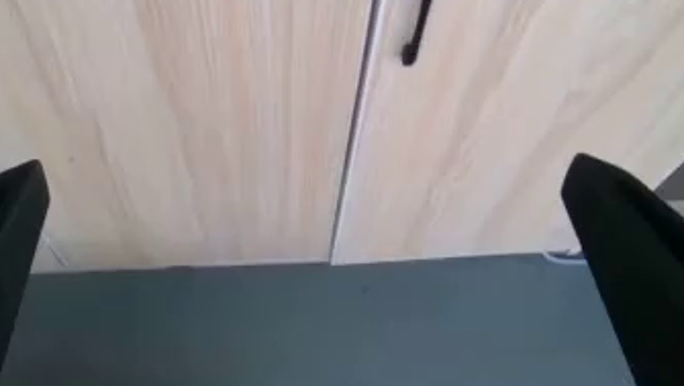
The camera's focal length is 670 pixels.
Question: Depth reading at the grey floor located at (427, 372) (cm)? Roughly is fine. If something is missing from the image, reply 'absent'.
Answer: 111 centimeters

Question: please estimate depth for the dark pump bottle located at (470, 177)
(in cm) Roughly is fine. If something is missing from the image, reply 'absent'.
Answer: absent

